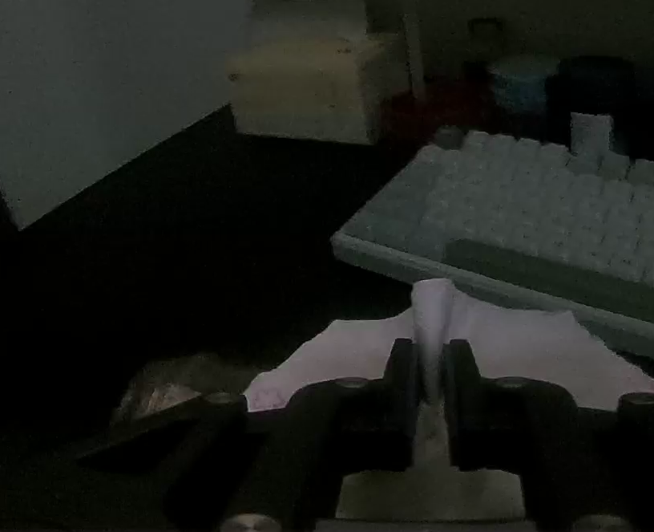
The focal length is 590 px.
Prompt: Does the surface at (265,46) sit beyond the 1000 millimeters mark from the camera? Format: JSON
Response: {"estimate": false}

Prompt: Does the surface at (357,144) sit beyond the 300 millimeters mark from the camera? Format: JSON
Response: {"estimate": true}

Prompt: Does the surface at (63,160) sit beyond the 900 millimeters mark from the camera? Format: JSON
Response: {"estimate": true}

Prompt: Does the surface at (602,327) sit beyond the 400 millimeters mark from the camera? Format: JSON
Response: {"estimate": false}

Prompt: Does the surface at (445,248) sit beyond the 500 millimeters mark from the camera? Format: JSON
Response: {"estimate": false}

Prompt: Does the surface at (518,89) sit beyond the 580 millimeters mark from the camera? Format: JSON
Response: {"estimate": false}

